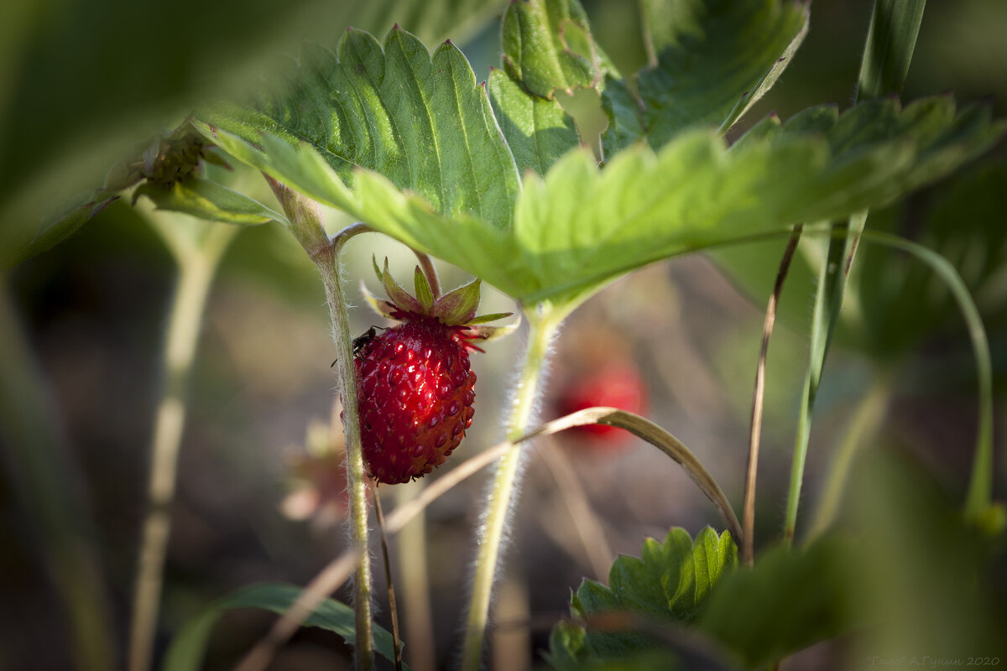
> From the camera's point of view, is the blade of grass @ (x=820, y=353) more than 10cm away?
no
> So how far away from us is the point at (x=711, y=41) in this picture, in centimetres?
approximately 8.8cm
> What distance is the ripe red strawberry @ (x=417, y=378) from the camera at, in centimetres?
approximately 8.2cm
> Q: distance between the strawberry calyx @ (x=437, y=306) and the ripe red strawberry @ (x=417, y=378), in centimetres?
approximately 0.8cm
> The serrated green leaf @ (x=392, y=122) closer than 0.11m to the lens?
yes
